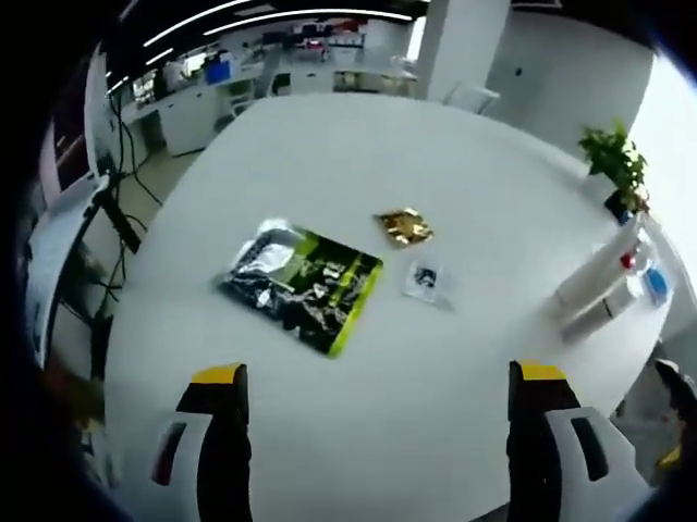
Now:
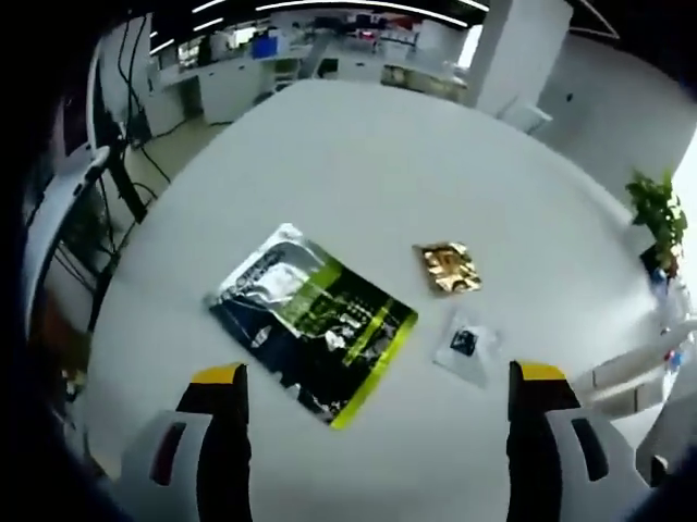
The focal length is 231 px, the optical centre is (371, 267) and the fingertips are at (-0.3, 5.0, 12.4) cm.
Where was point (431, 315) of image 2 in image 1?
[394, 262]
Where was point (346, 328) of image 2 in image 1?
[328, 279]
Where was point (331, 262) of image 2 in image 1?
[310, 236]
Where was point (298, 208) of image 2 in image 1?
[278, 202]
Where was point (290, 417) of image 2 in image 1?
[292, 353]
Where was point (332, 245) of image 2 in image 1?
[309, 224]
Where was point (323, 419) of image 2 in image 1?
[321, 350]
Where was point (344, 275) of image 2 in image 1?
[322, 243]
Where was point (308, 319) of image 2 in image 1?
[299, 277]
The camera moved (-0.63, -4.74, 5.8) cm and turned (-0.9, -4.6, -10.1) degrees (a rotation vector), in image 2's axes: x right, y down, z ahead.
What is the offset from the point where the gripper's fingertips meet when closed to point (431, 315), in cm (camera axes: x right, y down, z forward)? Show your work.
In image 1: (394, 262)
Lens distortion: small
Without the rotation = (394, 262) rotated by (0.9, 4.6, 10.1) degrees = (414, 264)
Disparity in y = 264 - 315 = -51 px
Pixels from centre = 264 - 267 = -3 px
Depth = (focal length × move down - pixels from centre × move ahead) / disparity = (231 × (-4.74) - (-3) × 5.8) / (-51) = (-1094.94 - (-17.4)) / (-51) = -1077.54 / (-51) = 21.1 cm
Right of the camera ≈ 5.8 cm
Down from the camera ≈ 4.6 cm
From the fingertips = (right, down, depth) - fingertips = (5.8, 4.6, 21.1) - (-0.3, 5.0, 12.4) = (6.1, -0.4, 8.7) cm
Would closing now pinch that exact spot? no
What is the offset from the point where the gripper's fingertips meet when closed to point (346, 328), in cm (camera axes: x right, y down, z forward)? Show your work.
In image 1: (328, 279)
Lens distortion: small
Without the rotation = (328, 279) rotated by (0.9, 4.6, 10.1) degrees = (346, 269)
Disparity in y = 269 - 328 = -59 px
Pixels from centre = 269 - 267 = 2 px
Depth = (focal length × move down - pixels from centre × move ahead) / disparity = (231 × (-4.74) - 2 × 5.8) / (-59) = (-1094.94 - 11.6) / (-59) = -1106.54 / (-59) = 18.8 cm
Right of the camera ≈ -2.0 cm
Down from the camera ≈ 5.2 cm
From the fingertips = (right, down, depth) - fingertips = (-2.0, 5.2, 18.8) - (-0.3, 5.0, 12.4) = (-1.7, 0.2, 6.4) cm
Would closing now pinch that exact spot? no
